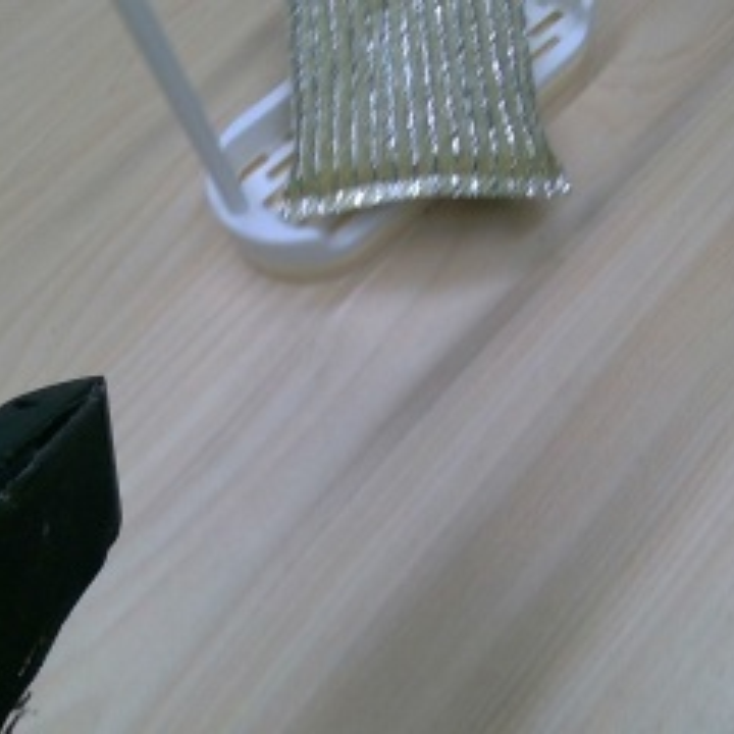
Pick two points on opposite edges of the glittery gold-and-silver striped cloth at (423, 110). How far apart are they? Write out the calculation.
Physical size ~ 8.4 cm
Opposite edges: (295, 110), (536, 110)
Size in pixels = 536 - 295 = 241 px
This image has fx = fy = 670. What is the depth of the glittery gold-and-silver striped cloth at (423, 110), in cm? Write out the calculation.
Distance = focal length * physical size / size in pixels = 670 * 8.4 / 241 = 23.4 cm
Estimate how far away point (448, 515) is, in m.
0.20
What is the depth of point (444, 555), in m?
0.20
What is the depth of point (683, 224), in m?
0.23
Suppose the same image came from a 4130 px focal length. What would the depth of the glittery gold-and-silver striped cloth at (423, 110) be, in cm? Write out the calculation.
Distance = focal length * physical size / size in pixels = 4130 * 8.4 / 241 = 144.0 cm
